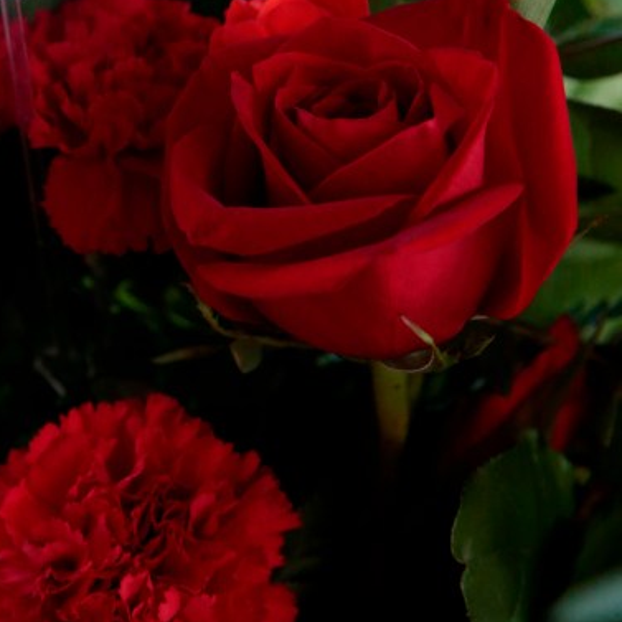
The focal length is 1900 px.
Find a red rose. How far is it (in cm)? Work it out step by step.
Pixel: (370, 165)
Edges: (165, 185), (571, 149)
Apparent size = √((571 - 165)² + (185 - 149)²) = 408 px
Physical size ≈ 7.4 cm
Depth = focal length × physical size / apparent size = 1900 × 7.4 / 408 = 34.5 cm
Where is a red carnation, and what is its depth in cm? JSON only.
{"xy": [124, 589], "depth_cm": 36.1}
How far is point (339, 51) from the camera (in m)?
0.360
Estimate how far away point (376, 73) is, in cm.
35.3
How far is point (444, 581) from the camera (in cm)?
42.4
